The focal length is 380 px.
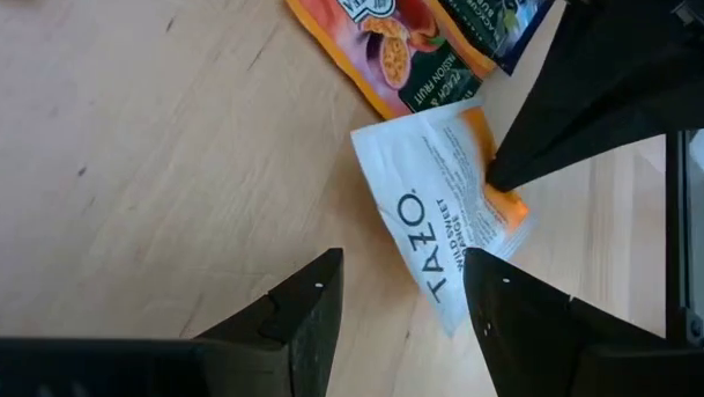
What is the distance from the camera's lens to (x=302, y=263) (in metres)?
0.111

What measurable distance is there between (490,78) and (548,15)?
77 mm

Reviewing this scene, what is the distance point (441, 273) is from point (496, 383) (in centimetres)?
4.9

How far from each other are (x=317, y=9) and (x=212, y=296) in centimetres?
9.7

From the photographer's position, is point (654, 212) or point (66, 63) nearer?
point (66, 63)

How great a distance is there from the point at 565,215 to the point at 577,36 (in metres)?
0.099

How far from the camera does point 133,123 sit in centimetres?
9.4

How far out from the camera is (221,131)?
0.105 meters

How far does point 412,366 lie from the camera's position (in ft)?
0.405

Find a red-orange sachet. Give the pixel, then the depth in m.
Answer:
(384,44), 0.138 m

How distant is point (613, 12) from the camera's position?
0.333 feet

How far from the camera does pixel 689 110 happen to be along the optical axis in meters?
0.105

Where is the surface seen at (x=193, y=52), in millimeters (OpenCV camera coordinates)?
(-44, -41, 105)

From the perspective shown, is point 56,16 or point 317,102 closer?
point 56,16

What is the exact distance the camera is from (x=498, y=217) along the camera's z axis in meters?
0.146

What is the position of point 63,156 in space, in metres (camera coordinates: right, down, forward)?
(-0.066, -0.009, 0.086)

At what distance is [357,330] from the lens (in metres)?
0.116

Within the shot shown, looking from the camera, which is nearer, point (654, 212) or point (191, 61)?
point (191, 61)
